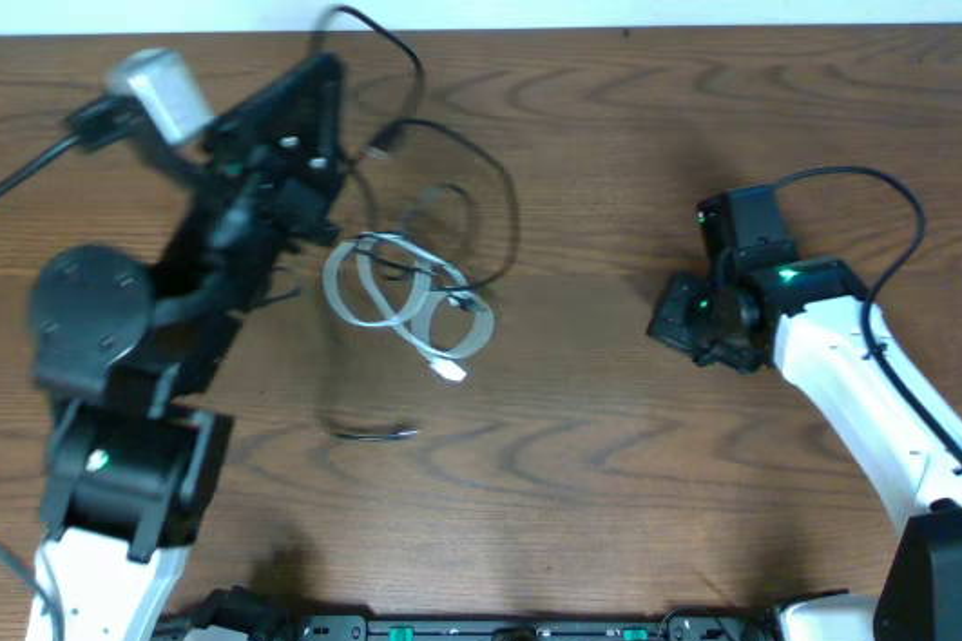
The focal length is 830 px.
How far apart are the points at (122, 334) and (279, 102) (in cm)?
16.1
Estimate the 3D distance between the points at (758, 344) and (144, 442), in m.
0.431
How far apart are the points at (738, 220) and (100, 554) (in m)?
0.505
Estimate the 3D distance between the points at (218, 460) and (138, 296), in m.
0.129
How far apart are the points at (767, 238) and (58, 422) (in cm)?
51.6
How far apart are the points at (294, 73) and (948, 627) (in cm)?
45.4
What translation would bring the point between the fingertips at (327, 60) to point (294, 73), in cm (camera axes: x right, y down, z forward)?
-1.7, 1.0, -0.8
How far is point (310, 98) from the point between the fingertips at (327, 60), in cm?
2.4
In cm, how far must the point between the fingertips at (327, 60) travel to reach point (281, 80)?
3.0
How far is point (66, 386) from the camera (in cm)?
36.0
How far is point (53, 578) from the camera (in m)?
0.413
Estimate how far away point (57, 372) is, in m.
0.361
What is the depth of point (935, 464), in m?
0.452
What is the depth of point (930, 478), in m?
0.445
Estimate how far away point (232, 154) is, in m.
0.432
